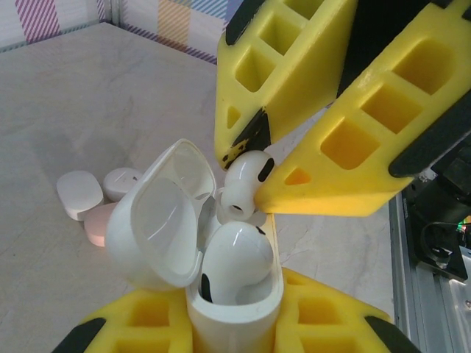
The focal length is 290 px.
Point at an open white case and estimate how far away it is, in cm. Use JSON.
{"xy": [158, 221], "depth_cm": 6.1}
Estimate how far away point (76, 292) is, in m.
0.258
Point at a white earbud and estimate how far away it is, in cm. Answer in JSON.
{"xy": [246, 184], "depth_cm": 8.1}
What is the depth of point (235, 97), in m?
0.084
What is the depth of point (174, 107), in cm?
50.2
